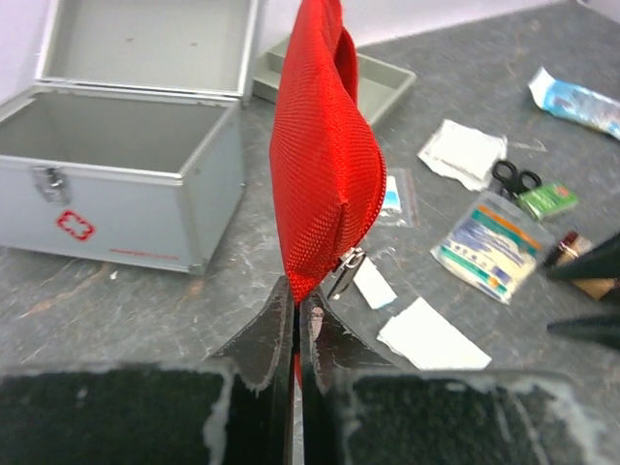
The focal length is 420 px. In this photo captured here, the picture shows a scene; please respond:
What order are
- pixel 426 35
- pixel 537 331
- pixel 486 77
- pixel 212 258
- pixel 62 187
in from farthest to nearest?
pixel 426 35
pixel 486 77
pixel 212 258
pixel 537 331
pixel 62 187

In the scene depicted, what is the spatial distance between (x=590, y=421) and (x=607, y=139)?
0.682 m

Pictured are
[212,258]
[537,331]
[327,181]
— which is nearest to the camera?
[327,181]

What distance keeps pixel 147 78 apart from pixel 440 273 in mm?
408

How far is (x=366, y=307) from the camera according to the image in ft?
1.407

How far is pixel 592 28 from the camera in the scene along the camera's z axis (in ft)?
2.466

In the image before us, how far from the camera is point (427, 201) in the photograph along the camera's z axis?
1.681ft

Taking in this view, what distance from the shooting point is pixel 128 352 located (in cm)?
40.4

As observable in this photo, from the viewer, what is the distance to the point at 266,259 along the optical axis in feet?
1.533

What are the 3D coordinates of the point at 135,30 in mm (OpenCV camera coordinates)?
(-221, -255, 523)

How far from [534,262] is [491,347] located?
0.115 m

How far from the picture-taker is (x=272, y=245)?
1.568 ft

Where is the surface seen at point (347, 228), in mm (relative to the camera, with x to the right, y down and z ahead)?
(9, -1, 99)

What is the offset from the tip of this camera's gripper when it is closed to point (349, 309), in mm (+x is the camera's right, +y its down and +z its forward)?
(44, 60, 279)

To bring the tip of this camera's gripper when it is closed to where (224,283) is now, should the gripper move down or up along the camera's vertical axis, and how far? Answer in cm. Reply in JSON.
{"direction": "down", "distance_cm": 3.6}

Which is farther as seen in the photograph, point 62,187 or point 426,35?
point 426,35

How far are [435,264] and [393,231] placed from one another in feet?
0.201

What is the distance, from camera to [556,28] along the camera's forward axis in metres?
0.754

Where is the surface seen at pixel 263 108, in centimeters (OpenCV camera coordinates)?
(-7.1, -18.6, 62.9)

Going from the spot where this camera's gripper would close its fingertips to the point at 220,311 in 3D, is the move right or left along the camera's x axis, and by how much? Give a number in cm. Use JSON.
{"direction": "left", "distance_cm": 8.8}

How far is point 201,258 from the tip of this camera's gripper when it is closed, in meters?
0.279

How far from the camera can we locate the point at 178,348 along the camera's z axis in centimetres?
40.6

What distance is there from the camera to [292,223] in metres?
0.117

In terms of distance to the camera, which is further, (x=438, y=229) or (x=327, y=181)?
(x=438, y=229)

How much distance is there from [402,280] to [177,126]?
310mm

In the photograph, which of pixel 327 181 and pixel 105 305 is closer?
pixel 327 181

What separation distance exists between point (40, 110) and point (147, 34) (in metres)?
0.160
